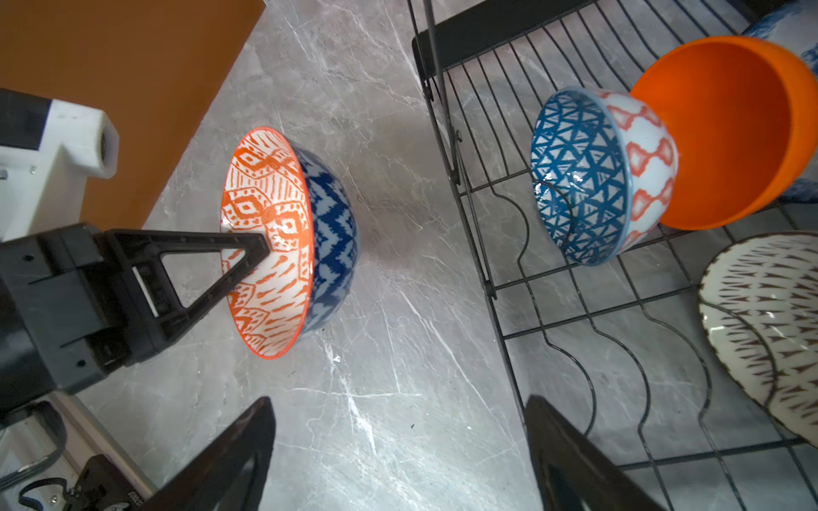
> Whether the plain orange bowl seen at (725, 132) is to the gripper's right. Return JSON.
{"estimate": true}
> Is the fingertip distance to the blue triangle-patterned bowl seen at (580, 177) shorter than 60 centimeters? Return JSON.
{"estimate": true}
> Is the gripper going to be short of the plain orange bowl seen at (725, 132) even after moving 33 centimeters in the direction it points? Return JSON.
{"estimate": false}
